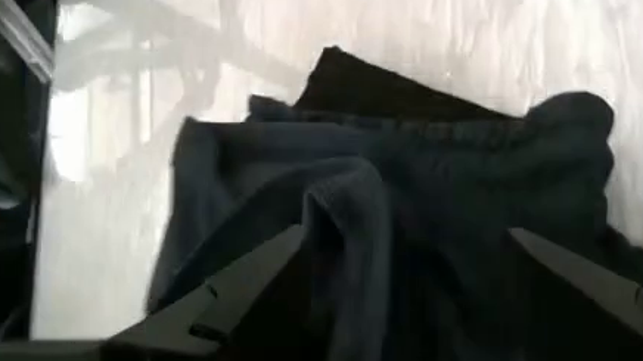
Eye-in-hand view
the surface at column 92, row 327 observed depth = 39 centimeters
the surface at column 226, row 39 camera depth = 35 centimeters
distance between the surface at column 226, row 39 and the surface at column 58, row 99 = 23 centimeters
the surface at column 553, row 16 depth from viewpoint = 21 centimeters
